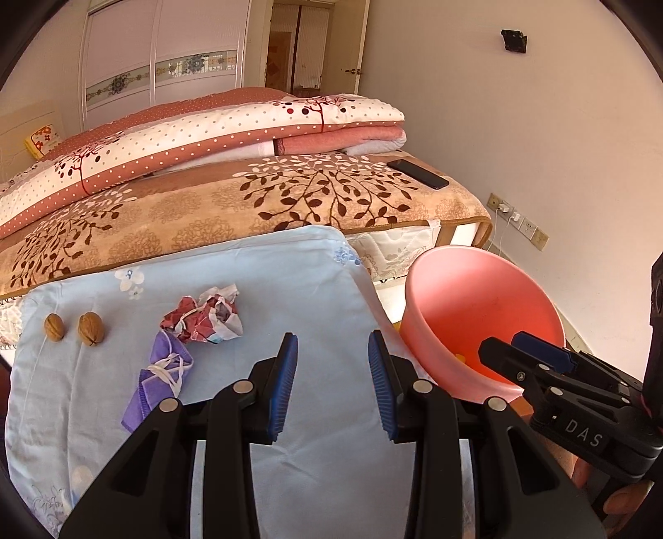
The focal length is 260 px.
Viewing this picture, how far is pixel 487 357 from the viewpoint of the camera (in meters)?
0.13

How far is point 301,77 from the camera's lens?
2.66 metres

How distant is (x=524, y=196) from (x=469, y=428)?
1400 millimetres

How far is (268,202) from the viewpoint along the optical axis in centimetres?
40.7

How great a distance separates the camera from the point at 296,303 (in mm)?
267

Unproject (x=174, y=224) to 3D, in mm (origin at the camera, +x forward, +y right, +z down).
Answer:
(347, -253, -78)

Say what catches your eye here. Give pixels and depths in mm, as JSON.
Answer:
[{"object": "dark phone", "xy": [417, 174], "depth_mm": 553}, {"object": "pale blue cloth", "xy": [257, 269], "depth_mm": 290}, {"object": "crumpled wrapper", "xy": [207, 315], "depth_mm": 193}, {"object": "purple face mask", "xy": [160, 373], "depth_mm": 160}, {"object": "leaf-patterned blanket", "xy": [199, 215], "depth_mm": 368}]

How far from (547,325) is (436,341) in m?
0.20

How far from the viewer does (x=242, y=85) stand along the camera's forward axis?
1.80 m

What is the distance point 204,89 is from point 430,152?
6.752 feet

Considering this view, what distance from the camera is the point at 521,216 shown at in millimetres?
1033

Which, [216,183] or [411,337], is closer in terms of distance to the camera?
[411,337]

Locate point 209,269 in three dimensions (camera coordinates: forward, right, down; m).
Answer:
(0.281, -0.147, -0.004)

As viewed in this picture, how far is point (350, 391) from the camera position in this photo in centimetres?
20.0

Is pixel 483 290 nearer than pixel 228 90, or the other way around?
pixel 483 290

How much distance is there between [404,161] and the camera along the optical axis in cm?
60.8

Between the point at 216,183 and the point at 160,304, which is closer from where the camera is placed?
the point at 160,304

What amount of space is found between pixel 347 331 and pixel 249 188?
1.078ft
